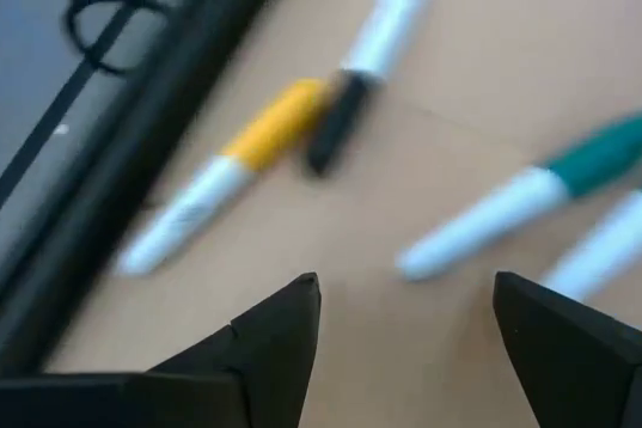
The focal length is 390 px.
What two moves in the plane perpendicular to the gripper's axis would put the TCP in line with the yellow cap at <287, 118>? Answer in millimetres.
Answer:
Aligning the claw with the yellow cap at <287, 118> in the end effector's frame takes 38 millimetres to the left and 42 millimetres up.
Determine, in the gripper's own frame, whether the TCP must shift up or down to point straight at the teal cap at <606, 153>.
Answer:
In the end effector's frame, the vertical direction toward the teal cap at <606, 153> is up.
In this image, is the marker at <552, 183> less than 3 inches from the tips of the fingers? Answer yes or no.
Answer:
Yes
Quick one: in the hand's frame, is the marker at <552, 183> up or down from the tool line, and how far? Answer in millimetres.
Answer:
The up/down move of the end effector in its own frame that lines it up with the marker at <552, 183> is 26 millimetres up.
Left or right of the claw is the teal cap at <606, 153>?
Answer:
Right, as far as I can tell.
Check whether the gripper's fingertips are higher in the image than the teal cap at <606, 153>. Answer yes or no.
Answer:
No.
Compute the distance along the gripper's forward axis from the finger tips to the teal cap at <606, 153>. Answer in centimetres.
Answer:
1.8 centimetres or so.
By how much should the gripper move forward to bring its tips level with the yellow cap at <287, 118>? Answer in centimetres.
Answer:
Estimated 4.1 centimetres.
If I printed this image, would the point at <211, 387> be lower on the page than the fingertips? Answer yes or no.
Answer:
Yes.
